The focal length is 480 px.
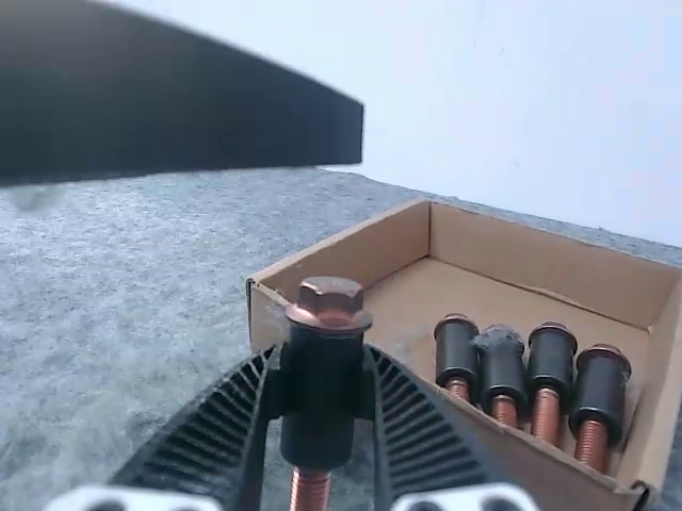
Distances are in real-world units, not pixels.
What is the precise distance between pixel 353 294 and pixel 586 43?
12.91 inches

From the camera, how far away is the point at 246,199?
406 millimetres

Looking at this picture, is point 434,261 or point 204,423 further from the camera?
point 434,261

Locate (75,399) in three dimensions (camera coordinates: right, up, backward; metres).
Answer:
(-0.108, -0.056, -0.188)

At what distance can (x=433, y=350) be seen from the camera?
22.5 cm

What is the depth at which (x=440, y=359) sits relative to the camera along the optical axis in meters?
0.201

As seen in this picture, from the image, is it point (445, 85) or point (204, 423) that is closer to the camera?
point (204, 423)

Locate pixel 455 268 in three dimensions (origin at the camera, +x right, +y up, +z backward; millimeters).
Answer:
(65, -8, -300)

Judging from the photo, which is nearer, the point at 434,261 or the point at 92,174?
the point at 92,174

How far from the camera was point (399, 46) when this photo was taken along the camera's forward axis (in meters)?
0.409

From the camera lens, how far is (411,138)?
433 mm

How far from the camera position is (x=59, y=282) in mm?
268

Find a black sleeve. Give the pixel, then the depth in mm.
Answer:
[321,397], 103 mm

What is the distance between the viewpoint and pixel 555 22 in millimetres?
343

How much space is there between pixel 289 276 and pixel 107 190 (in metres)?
0.280

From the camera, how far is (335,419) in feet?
0.343

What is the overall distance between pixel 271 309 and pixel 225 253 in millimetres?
130

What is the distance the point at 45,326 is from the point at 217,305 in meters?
0.080
